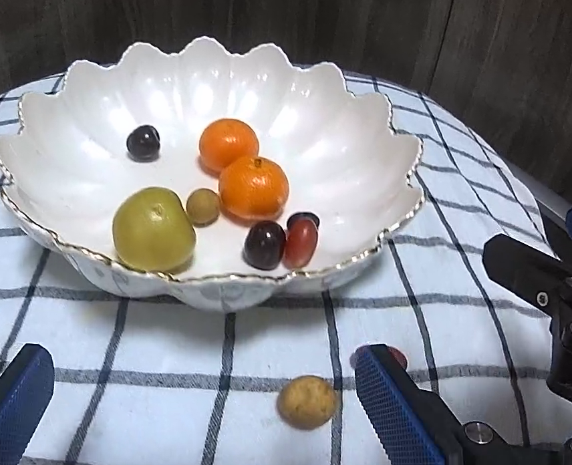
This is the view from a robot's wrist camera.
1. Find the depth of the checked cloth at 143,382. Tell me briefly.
The depth is 0.191m.
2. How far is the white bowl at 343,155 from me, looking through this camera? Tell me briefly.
Approximately 0.326m.
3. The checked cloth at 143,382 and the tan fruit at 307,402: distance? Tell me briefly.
They're about 0.084m apart.
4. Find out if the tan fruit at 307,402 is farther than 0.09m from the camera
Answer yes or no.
yes
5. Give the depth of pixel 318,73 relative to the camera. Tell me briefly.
About 0.346m from the camera.
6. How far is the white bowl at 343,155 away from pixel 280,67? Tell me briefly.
I get 0.105m.
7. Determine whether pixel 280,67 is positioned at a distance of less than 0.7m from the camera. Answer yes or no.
yes
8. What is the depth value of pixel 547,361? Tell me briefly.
About 0.233m.
